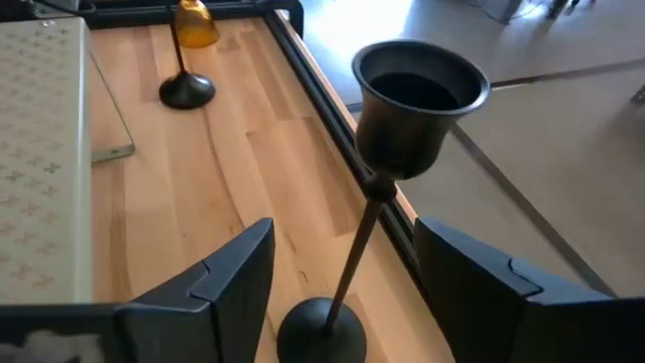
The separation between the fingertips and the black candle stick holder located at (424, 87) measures 0.05 metres.
